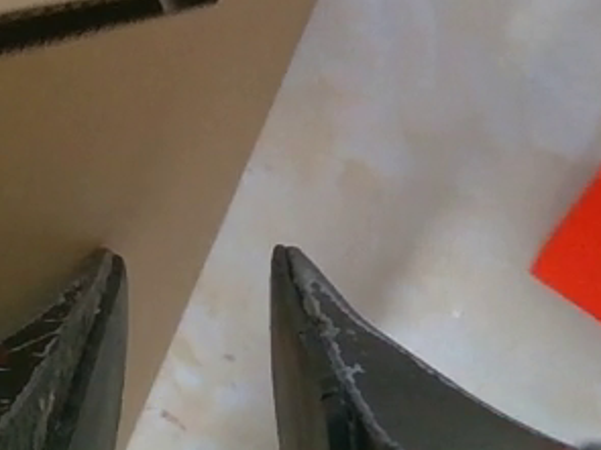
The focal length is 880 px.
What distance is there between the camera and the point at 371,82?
0.629ft

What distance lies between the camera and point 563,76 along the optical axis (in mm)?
176

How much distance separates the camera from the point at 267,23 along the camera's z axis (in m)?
0.17

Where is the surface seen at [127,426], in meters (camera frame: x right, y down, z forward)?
(-0.048, 0.055, 0.243)

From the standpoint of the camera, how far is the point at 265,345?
0.22 meters

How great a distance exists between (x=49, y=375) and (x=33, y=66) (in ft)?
0.12

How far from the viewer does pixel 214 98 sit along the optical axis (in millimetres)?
167

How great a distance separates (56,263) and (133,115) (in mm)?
27

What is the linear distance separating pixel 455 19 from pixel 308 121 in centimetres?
4.0

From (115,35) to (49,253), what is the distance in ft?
0.12

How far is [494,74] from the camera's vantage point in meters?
0.18

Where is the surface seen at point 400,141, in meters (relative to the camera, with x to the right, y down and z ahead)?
(0.021, -0.018, 0.193)

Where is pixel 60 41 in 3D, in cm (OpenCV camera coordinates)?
(-3.0, -2.3, 10.7)

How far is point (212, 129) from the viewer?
175mm

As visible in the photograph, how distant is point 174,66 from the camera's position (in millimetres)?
142

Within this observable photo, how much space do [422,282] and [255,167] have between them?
0.05m

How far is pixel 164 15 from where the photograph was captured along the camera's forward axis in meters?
0.13

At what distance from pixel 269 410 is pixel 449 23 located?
107 millimetres
